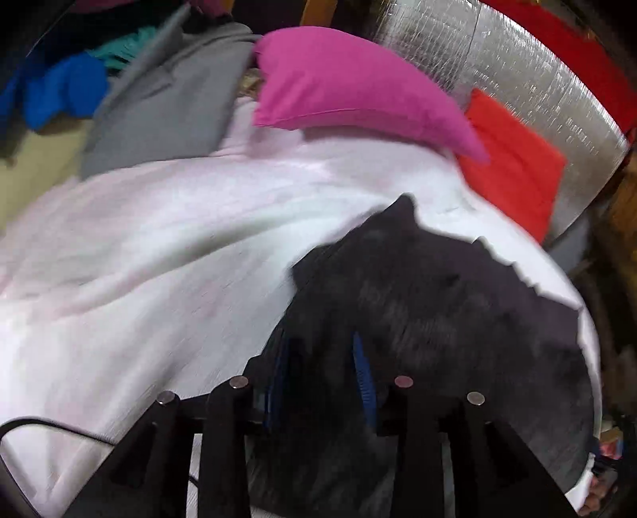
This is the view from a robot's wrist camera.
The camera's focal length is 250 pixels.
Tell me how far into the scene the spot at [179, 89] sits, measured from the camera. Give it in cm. Depth: 28.6 centimeters.
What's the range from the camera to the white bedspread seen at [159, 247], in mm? It's roughly 202 millimeters from the lens.
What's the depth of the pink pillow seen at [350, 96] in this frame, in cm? Roughly 26.7 centimeters from the viewpoint.
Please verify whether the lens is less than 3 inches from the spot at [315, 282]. no
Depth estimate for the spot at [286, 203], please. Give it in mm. The camera is 281 millimeters from the spot at [286, 203].
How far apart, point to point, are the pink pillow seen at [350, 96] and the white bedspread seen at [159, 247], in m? It comes to 0.301 meters.
